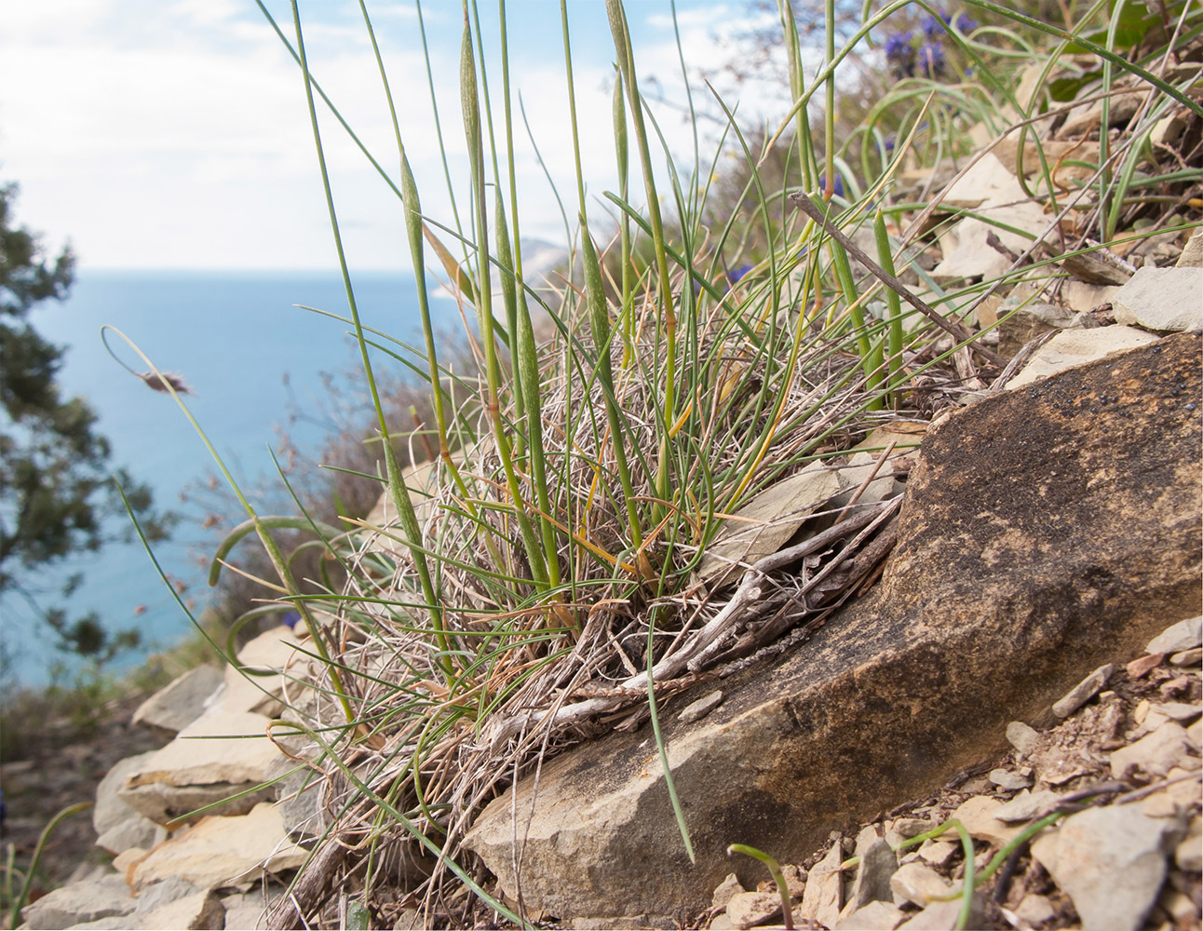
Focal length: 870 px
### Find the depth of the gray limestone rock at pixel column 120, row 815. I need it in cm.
42.0 cm.

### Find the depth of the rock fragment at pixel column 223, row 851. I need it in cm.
29.9 cm.

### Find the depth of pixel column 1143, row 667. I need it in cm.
16.5 cm.

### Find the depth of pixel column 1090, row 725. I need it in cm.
16.6 cm.

